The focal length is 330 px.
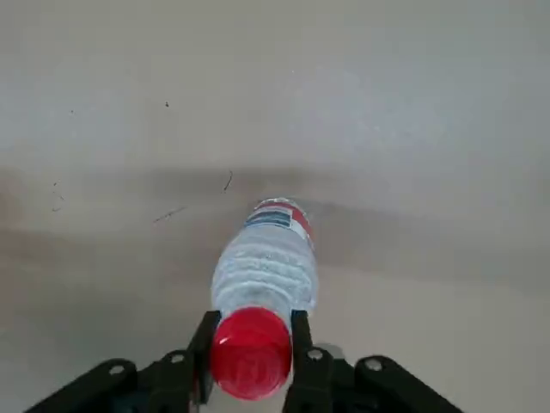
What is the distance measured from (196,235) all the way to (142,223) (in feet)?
0.199

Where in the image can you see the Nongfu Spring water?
(265, 276)

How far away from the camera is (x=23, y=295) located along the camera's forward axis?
1.272ft

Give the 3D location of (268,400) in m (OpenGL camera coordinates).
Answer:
(-0.009, -0.218, -0.375)

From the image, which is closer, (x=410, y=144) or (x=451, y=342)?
(x=410, y=144)

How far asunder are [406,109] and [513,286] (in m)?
0.201

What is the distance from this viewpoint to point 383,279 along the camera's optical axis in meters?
0.334

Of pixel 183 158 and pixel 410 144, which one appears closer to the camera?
pixel 410 144

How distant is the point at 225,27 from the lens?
1.011 feet

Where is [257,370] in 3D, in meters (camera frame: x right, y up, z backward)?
(-0.007, -0.059, -0.119)

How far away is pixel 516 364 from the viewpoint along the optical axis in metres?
0.334

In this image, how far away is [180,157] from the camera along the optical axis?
0.336 m

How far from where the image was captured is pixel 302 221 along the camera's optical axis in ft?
0.845

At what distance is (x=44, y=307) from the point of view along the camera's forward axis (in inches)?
15.27

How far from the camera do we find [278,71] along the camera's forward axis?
0.310 meters

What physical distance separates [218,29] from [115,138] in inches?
5.88

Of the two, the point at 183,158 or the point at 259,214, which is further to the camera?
the point at 183,158

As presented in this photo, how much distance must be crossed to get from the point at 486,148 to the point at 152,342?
1.318ft
